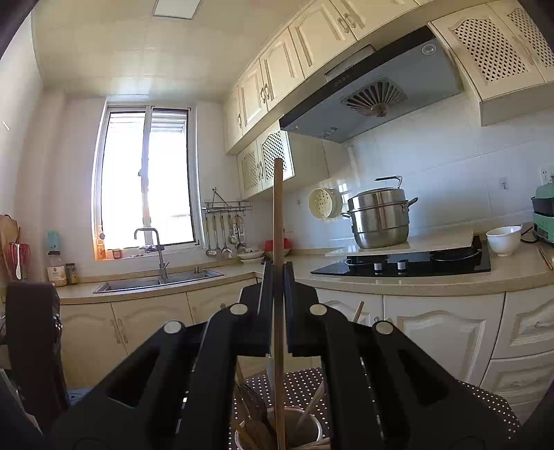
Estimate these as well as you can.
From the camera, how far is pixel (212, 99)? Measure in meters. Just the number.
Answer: 1.87
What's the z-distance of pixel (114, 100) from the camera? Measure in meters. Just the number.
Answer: 1.36
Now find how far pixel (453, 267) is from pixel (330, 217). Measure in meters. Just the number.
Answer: 1.00
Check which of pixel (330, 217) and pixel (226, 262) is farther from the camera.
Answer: pixel (226, 262)
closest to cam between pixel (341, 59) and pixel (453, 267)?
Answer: pixel (453, 267)
